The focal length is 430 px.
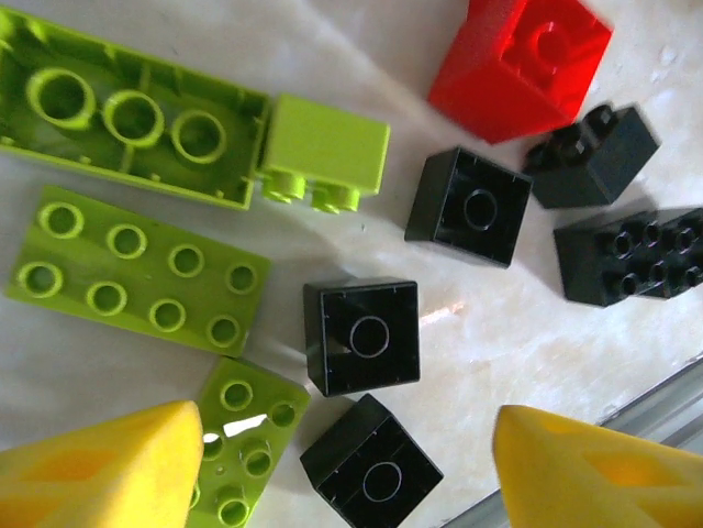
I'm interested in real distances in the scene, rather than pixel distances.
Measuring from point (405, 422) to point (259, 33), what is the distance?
0.143 m

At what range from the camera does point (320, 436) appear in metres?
0.150

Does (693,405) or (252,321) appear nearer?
(252,321)

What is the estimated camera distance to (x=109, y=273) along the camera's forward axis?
0.380 feet

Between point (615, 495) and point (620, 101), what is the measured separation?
183mm

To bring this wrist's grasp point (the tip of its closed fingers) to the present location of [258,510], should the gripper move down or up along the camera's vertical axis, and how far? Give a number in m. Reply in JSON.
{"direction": "down", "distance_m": 0.048}

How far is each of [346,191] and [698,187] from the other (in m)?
0.190

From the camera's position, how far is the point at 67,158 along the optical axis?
0.106 m

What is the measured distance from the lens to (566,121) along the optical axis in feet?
0.415

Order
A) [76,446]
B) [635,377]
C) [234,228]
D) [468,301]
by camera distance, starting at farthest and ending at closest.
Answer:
1. [635,377]
2. [468,301]
3. [234,228]
4. [76,446]

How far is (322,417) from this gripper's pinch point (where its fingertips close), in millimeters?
59

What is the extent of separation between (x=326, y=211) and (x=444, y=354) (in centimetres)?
7.3

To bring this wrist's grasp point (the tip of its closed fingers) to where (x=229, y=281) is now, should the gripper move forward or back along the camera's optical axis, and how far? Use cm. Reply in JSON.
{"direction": "forward", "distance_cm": 3.0}

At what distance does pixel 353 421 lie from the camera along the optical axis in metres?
0.142

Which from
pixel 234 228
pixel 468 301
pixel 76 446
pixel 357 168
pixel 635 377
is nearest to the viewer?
pixel 76 446

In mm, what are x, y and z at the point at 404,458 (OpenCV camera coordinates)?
(19, 60, 137)

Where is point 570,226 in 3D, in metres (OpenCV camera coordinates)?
(0.094, -0.017, 0.178)

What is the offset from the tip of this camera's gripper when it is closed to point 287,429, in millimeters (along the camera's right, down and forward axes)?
(-19, 17, 43)

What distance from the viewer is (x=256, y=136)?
11.5 centimetres

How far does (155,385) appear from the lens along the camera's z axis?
0.132 m

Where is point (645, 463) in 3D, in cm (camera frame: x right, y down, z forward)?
(4.9, 3.2, 6.9)

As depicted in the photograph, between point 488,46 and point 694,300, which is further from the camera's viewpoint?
point 694,300

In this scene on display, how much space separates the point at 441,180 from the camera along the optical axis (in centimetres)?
13.7

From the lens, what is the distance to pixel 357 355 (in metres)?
0.127

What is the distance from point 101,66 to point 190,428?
0.091 metres

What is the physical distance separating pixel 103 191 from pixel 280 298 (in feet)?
0.200

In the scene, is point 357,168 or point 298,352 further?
point 298,352
